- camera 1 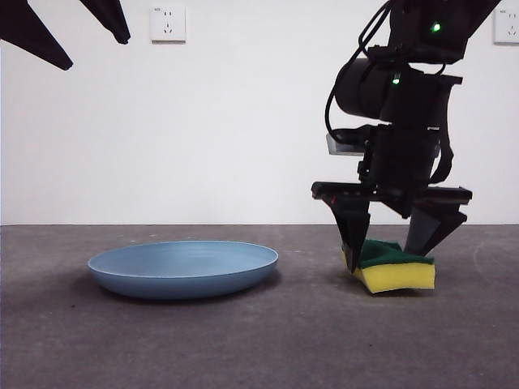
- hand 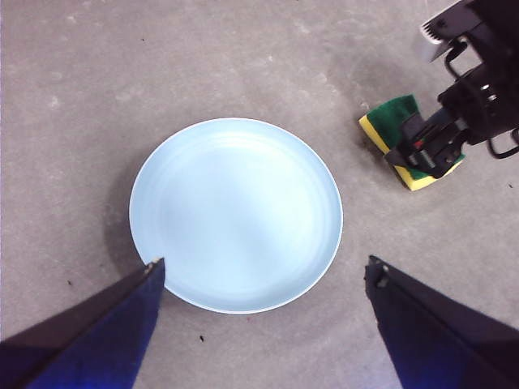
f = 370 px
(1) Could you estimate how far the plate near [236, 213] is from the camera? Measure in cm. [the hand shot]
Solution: ~37.0cm
